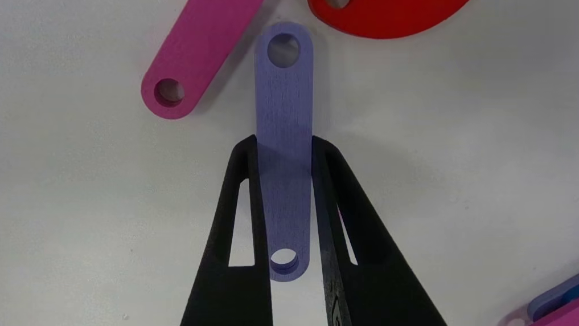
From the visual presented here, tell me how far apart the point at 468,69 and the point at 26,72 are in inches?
5.77

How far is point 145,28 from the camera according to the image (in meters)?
0.110

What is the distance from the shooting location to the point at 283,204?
0.399 ft

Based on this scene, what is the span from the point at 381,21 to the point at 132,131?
89 mm

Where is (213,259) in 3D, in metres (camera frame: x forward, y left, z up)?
(0.080, 0.017, -0.021)

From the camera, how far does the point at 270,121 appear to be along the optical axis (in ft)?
0.369

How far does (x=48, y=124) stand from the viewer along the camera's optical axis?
116mm

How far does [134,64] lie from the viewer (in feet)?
0.372

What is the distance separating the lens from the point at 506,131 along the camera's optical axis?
14.4 cm

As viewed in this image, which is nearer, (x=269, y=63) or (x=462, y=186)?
(x=269, y=63)

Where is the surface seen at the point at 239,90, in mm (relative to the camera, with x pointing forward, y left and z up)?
(122, 17, 24)

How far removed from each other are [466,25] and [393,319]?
0.101m

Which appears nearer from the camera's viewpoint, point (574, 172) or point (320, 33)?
point (320, 33)

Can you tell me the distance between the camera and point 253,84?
4.78 inches

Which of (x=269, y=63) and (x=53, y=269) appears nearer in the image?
(x=269, y=63)

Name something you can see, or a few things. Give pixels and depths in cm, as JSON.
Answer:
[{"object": "purple strip", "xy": [284, 110], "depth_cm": 11.2}, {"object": "pink strip", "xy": [210, 31], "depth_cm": 10.9}, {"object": "red C-curve", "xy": [398, 2], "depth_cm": 11.6}]

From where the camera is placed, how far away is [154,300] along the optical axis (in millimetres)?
149
